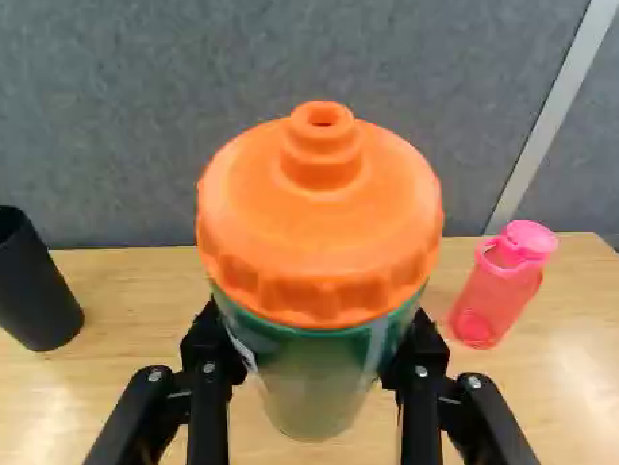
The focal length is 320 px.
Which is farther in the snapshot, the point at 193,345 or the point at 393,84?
the point at 393,84

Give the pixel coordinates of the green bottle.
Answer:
(318, 384)

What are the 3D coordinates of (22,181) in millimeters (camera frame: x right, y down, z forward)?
(-413, -73, 463)

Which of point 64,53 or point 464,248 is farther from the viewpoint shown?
point 464,248

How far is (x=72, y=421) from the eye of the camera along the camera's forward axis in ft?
1.082

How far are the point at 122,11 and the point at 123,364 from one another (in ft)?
1.287

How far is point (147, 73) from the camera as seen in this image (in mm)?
386

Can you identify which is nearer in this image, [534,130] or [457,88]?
[457,88]

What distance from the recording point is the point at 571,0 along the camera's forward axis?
1.202 ft

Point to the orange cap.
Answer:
[323, 214]

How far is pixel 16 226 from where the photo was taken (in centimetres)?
34.6

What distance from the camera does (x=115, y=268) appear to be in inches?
19.40

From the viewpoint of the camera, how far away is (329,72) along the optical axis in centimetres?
40.0

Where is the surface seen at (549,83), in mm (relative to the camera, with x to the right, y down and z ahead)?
(326, -203, 429)

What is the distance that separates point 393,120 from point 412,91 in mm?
44

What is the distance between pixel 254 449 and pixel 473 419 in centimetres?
27.6

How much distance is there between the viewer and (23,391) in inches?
13.78

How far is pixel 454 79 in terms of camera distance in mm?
417

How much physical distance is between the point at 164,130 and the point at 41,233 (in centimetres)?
29.3
